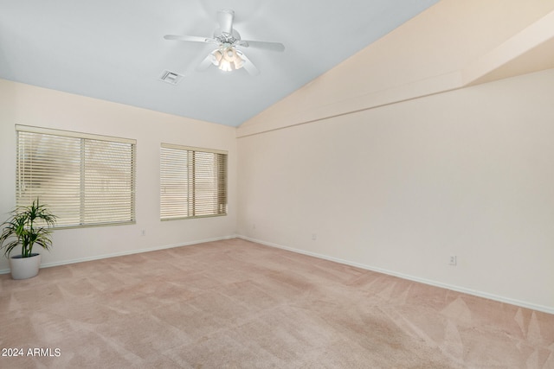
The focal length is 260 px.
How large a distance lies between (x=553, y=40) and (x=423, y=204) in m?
1.95

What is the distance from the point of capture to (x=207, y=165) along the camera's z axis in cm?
582

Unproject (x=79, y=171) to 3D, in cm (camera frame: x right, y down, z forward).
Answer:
(-324, -21, 418)

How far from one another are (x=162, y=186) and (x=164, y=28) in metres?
2.94

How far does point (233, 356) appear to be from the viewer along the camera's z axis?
188 centimetres

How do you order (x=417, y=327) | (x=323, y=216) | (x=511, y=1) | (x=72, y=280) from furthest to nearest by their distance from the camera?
(x=323, y=216) > (x=72, y=280) > (x=511, y=1) > (x=417, y=327)

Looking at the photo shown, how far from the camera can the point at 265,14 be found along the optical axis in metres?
2.97

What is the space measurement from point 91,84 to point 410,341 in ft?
16.7

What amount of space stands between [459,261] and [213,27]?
4096 millimetres

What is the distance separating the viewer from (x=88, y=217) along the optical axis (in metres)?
4.26

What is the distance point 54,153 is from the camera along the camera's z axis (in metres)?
3.96

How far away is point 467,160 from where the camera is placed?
305 centimetres

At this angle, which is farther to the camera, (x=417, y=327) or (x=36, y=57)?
(x=36, y=57)

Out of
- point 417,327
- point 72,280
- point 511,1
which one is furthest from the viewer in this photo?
point 72,280

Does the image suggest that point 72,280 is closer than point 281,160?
Yes

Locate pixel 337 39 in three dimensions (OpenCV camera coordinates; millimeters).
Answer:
(855, -2068, 3631)

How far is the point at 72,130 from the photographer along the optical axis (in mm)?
4047

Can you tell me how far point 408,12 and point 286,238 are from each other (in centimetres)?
408

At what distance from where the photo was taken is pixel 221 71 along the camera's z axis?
3.98 meters

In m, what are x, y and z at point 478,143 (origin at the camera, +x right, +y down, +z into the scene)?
(2.35, -0.47, 2.98)

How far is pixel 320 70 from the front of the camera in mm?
4336

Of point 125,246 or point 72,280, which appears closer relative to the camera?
point 72,280

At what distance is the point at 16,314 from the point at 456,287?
4.71 metres
